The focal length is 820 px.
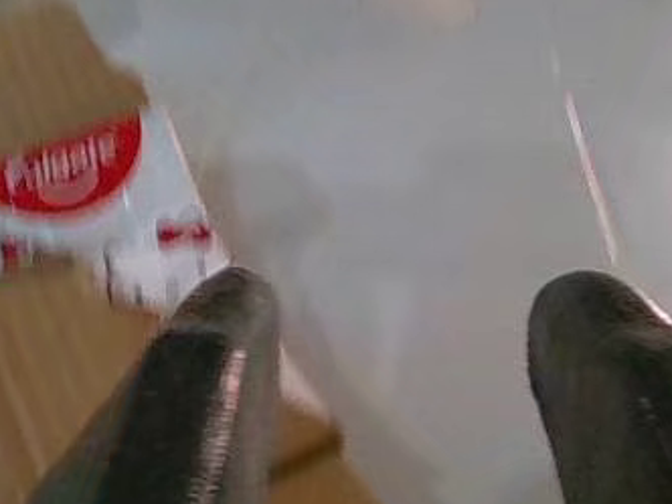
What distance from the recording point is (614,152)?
10.24 inches

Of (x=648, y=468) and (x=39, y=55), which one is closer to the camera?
(x=648, y=468)

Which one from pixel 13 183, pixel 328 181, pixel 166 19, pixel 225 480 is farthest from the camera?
pixel 166 19

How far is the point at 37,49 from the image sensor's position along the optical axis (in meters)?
0.177

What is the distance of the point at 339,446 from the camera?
13.2cm

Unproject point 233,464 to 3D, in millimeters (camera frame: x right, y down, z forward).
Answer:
(-8, 18, 68)

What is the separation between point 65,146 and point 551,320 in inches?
4.15

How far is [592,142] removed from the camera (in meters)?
0.262

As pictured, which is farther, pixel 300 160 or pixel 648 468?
pixel 300 160

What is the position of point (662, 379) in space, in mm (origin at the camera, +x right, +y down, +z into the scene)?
(28, 11, 71)

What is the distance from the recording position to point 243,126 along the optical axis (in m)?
0.230

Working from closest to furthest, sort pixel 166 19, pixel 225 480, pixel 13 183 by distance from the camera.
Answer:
pixel 225 480, pixel 13 183, pixel 166 19

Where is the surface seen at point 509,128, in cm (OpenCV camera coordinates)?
(5.5, -3.9, 25.9)

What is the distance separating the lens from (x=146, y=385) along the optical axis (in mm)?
71

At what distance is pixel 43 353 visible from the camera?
0.135 m

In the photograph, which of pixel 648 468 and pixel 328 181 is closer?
pixel 648 468

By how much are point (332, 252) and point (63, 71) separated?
7.1 cm

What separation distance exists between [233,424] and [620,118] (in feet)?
0.800

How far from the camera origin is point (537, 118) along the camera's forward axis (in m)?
0.269

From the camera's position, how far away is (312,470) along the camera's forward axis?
0.127 m

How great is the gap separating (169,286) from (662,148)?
18.4 cm

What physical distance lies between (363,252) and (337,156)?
0.041 m
